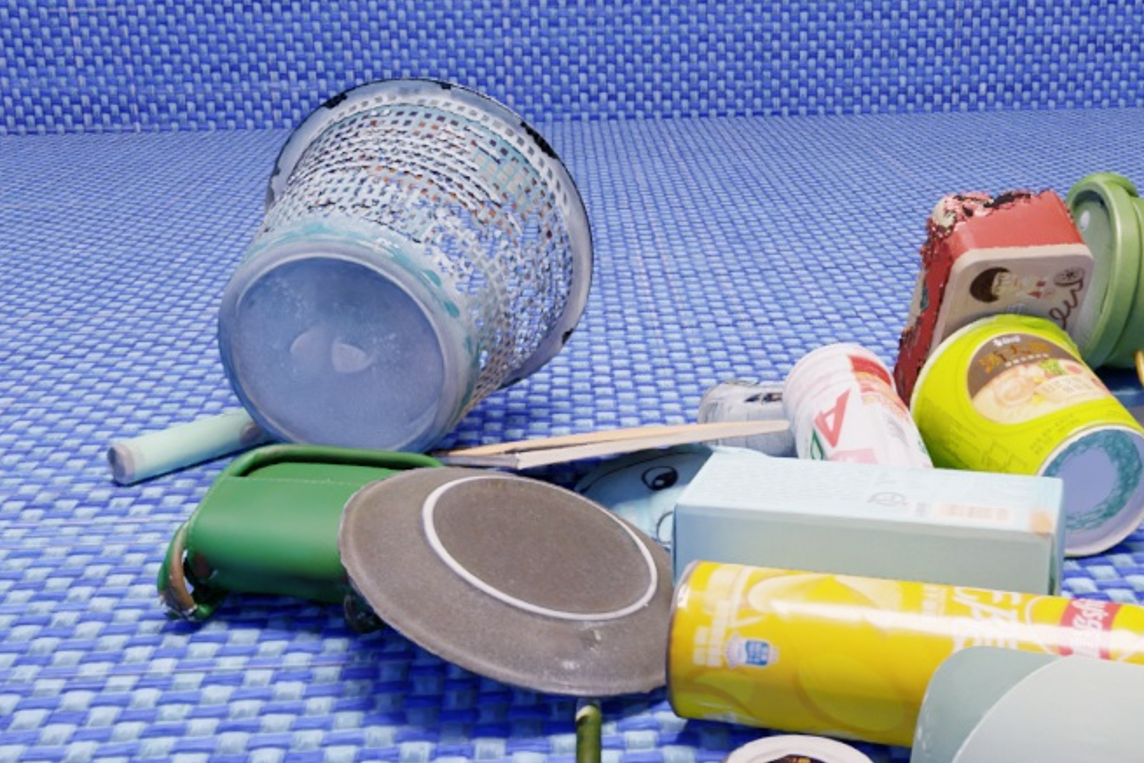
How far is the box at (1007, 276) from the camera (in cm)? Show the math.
Edges: (1058, 195), (902, 396)
True span ≈ 15.5 cm
Apparent span = √((1058 − 902)² + (396 − 195)²) = 254 px
Focal length ≈ 1600 px
Distance = focal length × true span ÷ apparent span = 1600 × 15.5 ÷ 254 = 97.6 cm
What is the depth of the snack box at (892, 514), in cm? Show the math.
Edges: (675, 512), (1062, 532)
True span ≈ 17.8 cm
Apparent span = √((1062 − 675)² + (532 − 512)²) = 388 px
Distance = focal length × true span ÷ apparent span = 1600 × 17.8 ÷ 388 = 73.4 cm
